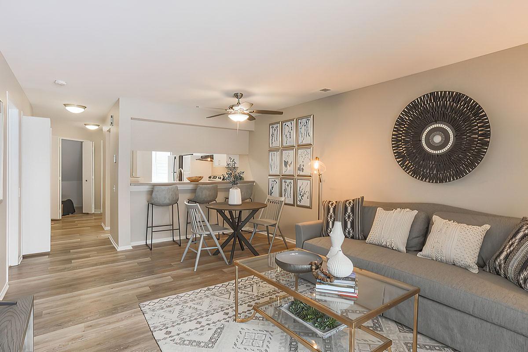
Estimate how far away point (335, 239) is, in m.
2.123
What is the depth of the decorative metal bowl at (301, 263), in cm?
244.9
